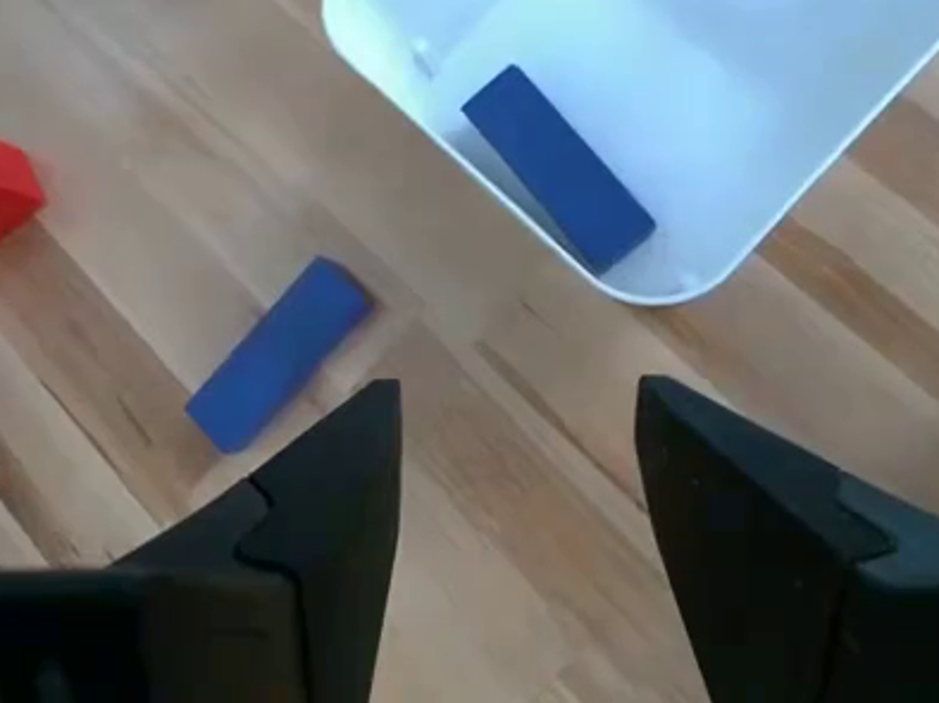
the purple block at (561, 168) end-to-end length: 8 cm
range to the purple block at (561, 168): 26 cm
